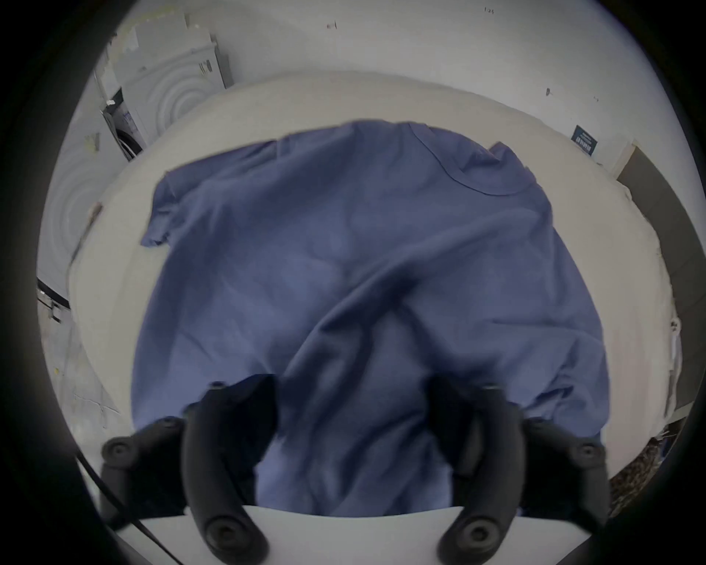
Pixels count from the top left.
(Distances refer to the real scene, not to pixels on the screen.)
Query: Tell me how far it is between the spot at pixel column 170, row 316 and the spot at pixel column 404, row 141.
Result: 24.9 centimeters
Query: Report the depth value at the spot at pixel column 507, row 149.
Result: 17.4 centimeters
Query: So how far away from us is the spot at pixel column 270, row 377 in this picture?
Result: 9.8 centimeters
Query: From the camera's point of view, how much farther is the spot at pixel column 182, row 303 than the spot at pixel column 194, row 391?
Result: 2.5 centimeters
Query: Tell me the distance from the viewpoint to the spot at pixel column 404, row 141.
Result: 16.7 centimeters
